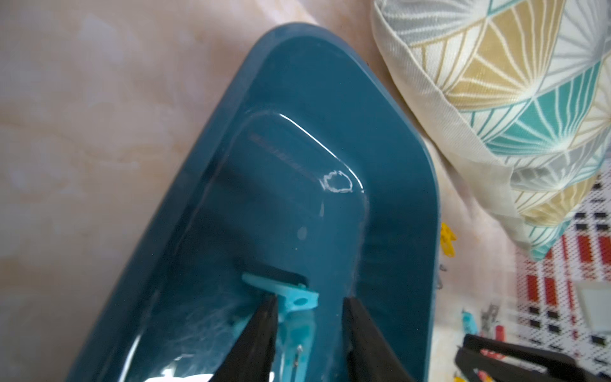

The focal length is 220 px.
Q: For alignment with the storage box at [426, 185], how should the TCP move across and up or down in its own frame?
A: right by 0.091 metres, then up by 0.016 metres
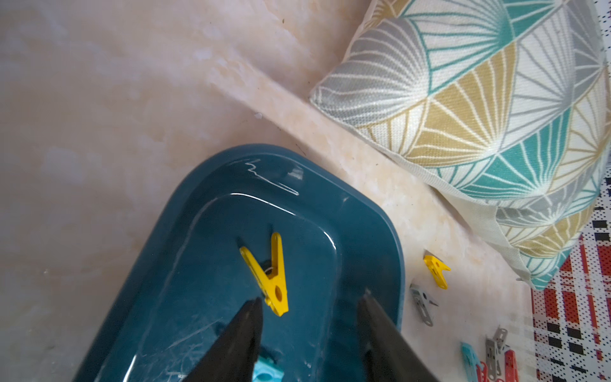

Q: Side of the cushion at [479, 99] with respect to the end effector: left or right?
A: right
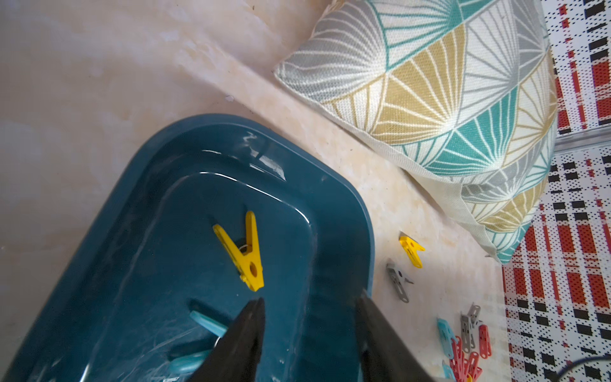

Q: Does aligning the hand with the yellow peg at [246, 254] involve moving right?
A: no
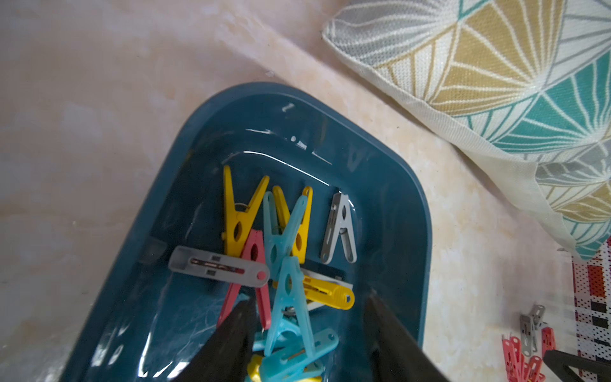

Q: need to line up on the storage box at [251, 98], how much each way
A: left by 0.027 metres, then up by 0.078 metres
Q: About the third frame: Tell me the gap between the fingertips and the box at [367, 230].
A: 0.093 metres
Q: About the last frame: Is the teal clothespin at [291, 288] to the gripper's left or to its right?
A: left
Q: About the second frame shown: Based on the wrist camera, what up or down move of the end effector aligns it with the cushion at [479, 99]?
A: up by 0.074 metres
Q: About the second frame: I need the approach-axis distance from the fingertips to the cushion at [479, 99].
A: 0.089 metres
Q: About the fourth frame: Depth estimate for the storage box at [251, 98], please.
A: 0.100 metres
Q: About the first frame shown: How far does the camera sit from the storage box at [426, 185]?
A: 0.165 metres
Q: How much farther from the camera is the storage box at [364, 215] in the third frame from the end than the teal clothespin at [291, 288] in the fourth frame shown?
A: 0.027 metres
